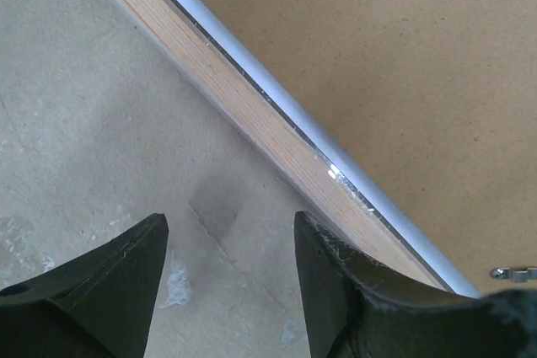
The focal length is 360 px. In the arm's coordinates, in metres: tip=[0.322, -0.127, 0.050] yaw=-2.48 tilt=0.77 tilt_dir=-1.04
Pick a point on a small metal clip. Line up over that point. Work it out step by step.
Small metal clip: at (518, 272)
Going straight down, the gripper lands at: (225, 203)
Offset right in the picture ~ 0.172 m
Offset up in the picture ~ -0.044 m
Picture right, in the arm's axes = (cos(yaw), sin(yaw)) = (cos(-2.48), sin(-2.48)) = (-0.789, -0.614)
Picture up, in the arm's axes = (-sin(yaw), cos(yaw)) = (0.614, -0.789)
Move = offset right * picture right + offset up * picture up = 0.172 * (-0.789, -0.614) + (-0.044) * (0.614, -0.789) = (-0.163, -0.071) m
Target = tip + move = (0.322, -0.127) + (-0.163, -0.071) = (0.159, -0.198) m
Length of the move = sqrt((-0.163)**2 + (-0.071)**2) = 0.178 m
Lined up before moving (within 0.02 m)? 0.178 >= 0.02, so no
